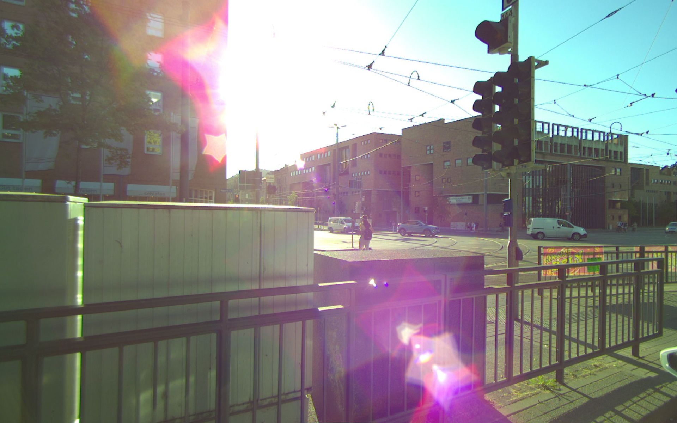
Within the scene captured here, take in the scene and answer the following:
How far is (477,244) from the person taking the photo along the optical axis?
20552mm

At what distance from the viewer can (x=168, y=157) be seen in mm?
21495

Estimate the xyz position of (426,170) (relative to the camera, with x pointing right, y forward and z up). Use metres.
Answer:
(17.97, 73.45, 8.78)

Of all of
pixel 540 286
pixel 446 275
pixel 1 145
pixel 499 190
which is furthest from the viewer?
pixel 499 190

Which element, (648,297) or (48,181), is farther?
(48,181)

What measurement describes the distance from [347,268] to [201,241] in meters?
15.4

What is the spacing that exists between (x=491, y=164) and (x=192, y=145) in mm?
20908

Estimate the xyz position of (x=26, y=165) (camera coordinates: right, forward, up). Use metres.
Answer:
(-16.49, 18.22, 2.46)

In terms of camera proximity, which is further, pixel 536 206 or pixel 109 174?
pixel 536 206

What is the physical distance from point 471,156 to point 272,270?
659 cm

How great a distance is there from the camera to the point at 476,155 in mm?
5385

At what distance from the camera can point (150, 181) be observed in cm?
2513

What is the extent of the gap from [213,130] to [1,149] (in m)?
12.6

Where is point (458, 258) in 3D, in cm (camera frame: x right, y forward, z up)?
(452, 1331, -165)

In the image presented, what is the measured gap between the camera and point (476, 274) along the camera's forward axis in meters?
9.90

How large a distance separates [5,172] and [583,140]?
3456 inches

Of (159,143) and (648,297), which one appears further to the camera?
(159,143)

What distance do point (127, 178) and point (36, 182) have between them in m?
4.88

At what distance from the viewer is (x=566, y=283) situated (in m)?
7.44

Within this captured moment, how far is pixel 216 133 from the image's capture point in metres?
27.3

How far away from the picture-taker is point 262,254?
1376 cm

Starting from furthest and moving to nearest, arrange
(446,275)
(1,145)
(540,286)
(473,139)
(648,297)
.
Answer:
(1,145)
(446,275)
(540,286)
(648,297)
(473,139)

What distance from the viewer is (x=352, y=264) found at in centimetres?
1131
